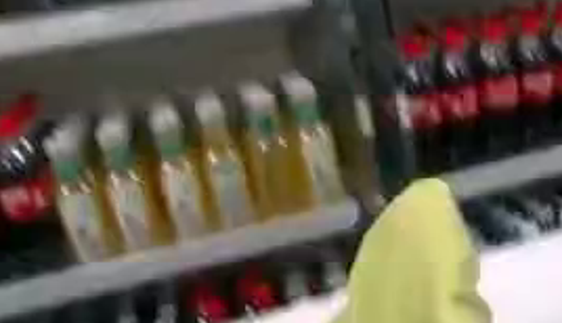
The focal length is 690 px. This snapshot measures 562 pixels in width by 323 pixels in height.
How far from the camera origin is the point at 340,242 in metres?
1.310

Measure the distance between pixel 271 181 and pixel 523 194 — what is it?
21.88 inches

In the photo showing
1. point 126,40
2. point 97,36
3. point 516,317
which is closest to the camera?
point 516,317

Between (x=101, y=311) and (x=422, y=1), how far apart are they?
855mm

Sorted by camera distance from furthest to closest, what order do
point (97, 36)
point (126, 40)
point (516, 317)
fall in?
point (126, 40) → point (97, 36) → point (516, 317)

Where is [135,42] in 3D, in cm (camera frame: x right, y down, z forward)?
(-25.8, -21.8, 136.2)

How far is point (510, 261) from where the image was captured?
0.596 m

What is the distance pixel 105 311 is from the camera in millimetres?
1311

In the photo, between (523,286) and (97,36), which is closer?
(523,286)

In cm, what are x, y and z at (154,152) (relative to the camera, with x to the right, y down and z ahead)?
(-18.8, -1.3, 113.1)

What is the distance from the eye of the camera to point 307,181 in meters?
1.137

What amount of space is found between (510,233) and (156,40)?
2.467 feet

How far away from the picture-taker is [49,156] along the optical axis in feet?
3.575

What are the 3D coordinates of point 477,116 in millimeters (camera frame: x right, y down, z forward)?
(341, -79, 1166)

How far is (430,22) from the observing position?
140.9 cm

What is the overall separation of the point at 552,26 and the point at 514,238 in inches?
15.24

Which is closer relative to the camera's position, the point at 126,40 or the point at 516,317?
the point at 516,317

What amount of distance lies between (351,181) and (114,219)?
1.197 ft

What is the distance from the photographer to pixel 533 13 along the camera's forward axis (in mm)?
1217

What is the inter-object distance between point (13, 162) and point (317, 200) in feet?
1.456

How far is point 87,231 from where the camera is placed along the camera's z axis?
3.601ft

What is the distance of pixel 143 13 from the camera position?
1.052 metres
